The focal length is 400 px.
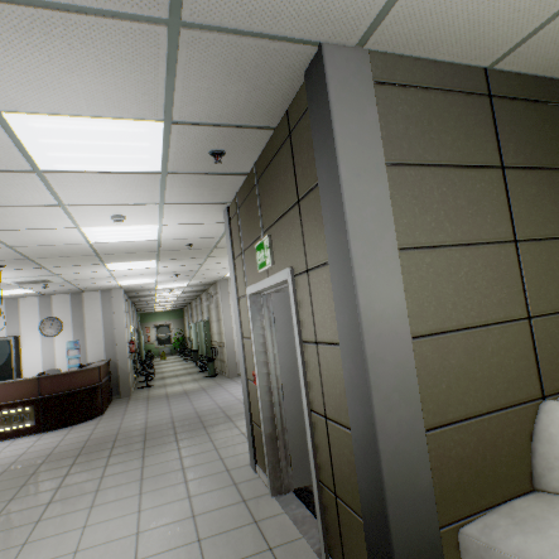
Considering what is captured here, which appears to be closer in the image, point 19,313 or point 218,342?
point 19,313

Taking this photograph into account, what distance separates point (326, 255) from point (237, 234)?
2.54m

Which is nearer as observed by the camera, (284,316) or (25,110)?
(25,110)

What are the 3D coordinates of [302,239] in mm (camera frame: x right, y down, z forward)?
(174, -287, 2844)

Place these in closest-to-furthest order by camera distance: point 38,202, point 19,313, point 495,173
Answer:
point 495,173
point 38,202
point 19,313

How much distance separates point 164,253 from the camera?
7.94 m

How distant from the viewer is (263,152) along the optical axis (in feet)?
11.7

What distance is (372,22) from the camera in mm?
2084

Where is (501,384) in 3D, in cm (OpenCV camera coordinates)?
(134, 63, 231)

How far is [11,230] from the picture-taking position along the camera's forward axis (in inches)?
210

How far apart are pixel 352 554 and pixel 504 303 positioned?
1.82m

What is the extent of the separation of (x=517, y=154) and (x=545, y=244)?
636 millimetres

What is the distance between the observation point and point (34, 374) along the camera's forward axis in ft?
40.2

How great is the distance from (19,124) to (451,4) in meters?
2.75

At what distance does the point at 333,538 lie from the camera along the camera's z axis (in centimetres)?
277

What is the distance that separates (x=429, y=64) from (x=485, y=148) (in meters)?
0.64

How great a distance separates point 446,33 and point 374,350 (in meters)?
1.83

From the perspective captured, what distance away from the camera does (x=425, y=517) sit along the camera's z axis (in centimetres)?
204

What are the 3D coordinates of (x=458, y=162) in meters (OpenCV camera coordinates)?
(1.13, -0.74, 2.42)

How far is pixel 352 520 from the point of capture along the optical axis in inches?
96.3

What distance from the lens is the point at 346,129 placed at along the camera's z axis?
2.18m

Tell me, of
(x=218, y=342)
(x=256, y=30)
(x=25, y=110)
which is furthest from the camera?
(x=218, y=342)

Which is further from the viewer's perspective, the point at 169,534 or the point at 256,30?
the point at 169,534
